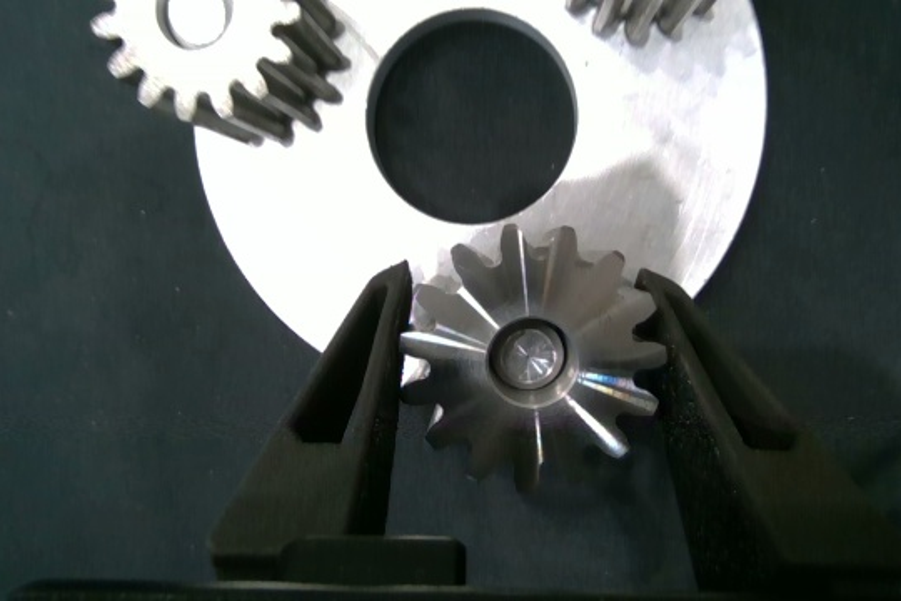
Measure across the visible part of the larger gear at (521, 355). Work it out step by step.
Physical size ≈ 5.1 cm
Edges: (404, 398), (655, 308)
Apparent size = √((655 − 404)² + (398 − 308)²) = 267 px
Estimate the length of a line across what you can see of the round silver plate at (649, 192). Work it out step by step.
Physical size ≈ 14.0 cm
Edges: (207, 193), (764, 109)
Apparent size = √((764 − 207)² + (193 − 109)²) = 563 px
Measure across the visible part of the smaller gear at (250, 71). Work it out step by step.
Physical size ≈ 4.5 cm
Edges: (110, 71), (329, 71)
Apparent size = 329 − 110 = 219 px
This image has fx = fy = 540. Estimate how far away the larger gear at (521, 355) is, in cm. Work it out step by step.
Distance = focal length × physical size ÷ apparent size = 540 × 5.1 ÷ 267 = 10.3 cm
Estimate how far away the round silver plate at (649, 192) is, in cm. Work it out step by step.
Distance = focal length × physical size ÷ apparent size = 540 × 14.0 ÷ 563 = 13.4 cm
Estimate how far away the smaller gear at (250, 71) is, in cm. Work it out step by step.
Distance = focal length × physical size ÷ apparent size = 540 × 4.5 ÷ 219 = 11.1 cm
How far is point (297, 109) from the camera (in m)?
0.123
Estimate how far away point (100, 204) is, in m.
0.146
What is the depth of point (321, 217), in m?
0.138
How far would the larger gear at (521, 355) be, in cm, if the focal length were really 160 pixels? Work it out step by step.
Distance = focal length × physical size ÷ apparent size = 160 × 5.1 ÷ 267 = 3.1 cm
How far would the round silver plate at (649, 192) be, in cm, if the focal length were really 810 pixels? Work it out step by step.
Distance = focal length × physical size ÷ apparent size = 810 × 14.0 ÷ 563 = 20.1 cm
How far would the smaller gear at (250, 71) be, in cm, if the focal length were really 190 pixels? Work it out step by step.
Distance = focal length × physical size ÷ apparent size = 190 × 4.5 ÷ 219 = 3.9 cm
